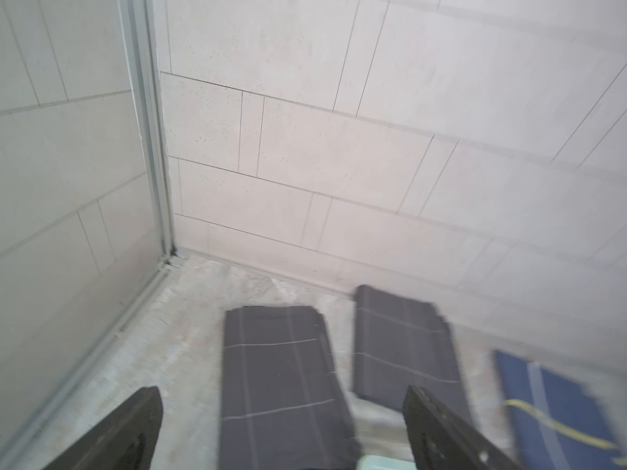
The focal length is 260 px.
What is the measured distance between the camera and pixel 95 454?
0.059 m

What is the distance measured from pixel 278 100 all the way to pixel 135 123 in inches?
8.88

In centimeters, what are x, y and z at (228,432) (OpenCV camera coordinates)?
(-11.0, 23.7, 32.3)

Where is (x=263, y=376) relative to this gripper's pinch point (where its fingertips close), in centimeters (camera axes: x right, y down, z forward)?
(-6.7, 14.7, 29.3)

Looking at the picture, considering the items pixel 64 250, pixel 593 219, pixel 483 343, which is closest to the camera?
pixel 64 250

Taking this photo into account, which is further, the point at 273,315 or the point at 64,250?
the point at 273,315

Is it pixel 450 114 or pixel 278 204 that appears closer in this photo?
pixel 450 114

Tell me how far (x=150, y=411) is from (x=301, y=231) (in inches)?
17.59

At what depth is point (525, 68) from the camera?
1.174 ft

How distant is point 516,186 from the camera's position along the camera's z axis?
17.19 inches

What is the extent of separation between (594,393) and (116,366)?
78.9cm

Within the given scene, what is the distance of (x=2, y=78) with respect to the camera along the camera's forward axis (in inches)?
8.56

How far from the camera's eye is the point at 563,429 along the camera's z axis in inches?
17.14

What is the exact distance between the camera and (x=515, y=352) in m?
0.537

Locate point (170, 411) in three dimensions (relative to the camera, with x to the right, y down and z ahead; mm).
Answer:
(-189, 218, 324)

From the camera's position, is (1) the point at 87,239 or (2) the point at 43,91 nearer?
(2) the point at 43,91

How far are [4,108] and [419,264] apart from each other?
24.06 inches

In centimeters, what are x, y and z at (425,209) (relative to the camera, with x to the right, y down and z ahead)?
(18.7, -4.0, 47.2)

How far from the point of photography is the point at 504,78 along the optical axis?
1.196 feet

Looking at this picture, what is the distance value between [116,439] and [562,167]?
557 mm

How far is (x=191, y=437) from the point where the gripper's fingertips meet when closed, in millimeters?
317

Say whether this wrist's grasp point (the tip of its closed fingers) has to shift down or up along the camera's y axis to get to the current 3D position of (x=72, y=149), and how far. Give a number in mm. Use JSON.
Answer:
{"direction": "up", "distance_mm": 153}

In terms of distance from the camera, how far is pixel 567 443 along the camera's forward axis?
41.9 cm

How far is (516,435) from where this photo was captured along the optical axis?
410 mm

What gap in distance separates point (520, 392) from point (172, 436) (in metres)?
0.542

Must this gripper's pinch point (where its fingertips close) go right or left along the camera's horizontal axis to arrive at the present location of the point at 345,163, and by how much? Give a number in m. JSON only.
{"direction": "right", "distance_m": 0.058}

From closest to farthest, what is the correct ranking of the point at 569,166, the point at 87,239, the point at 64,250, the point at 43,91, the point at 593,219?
the point at 43,91 < the point at 64,250 < the point at 87,239 < the point at 569,166 < the point at 593,219
